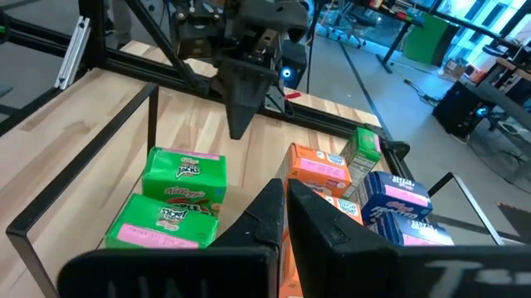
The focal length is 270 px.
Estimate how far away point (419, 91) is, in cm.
394.8
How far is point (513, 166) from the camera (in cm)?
305.4
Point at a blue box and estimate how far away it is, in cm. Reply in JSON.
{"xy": [387, 194], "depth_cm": 30.7}
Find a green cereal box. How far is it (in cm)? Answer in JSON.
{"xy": [153, 224], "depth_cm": 19.6}
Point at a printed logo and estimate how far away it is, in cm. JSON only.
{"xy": [188, 169], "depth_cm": 24.4}
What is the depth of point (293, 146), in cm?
32.2
